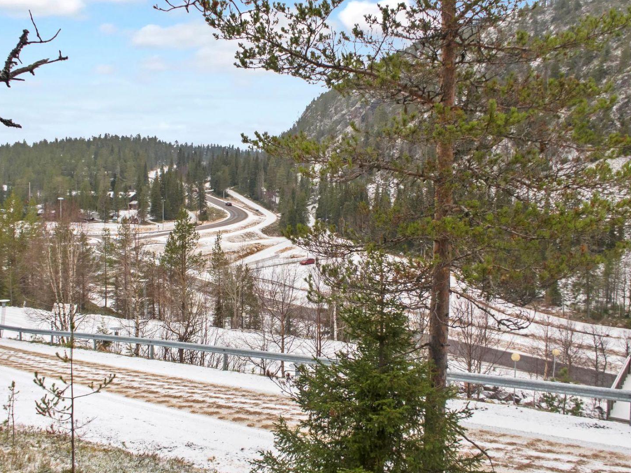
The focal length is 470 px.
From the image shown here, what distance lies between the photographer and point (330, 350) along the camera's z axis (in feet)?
89.6

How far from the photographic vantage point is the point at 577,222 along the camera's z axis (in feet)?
17.3

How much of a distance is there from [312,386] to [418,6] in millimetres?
4767

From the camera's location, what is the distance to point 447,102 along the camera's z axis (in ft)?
20.8

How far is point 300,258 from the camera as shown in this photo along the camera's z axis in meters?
51.4

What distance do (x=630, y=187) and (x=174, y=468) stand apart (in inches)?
299

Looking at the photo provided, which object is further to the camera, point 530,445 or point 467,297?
point 530,445

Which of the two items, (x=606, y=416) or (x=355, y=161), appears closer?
(x=355, y=161)

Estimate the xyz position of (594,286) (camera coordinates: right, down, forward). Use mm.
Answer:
(28122, 5017, 51339)

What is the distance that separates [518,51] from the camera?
636 centimetres

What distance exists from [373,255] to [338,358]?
1655 millimetres

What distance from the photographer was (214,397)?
482 inches

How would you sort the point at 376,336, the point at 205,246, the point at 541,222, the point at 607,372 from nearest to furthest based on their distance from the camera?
the point at 376,336, the point at 541,222, the point at 607,372, the point at 205,246

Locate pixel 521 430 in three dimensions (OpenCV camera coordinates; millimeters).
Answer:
(4284, 4069, 10530)

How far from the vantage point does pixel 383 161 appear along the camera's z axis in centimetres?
638

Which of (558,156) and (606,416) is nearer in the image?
(558,156)

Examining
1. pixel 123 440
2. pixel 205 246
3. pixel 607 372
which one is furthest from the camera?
pixel 205 246

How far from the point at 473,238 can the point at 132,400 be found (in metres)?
9.81

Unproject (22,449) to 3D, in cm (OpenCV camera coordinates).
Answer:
(-526, 382, 808)

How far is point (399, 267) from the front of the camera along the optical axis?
19.7 feet

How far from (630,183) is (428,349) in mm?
3079

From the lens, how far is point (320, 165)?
6.34m

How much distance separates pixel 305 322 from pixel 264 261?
724 inches
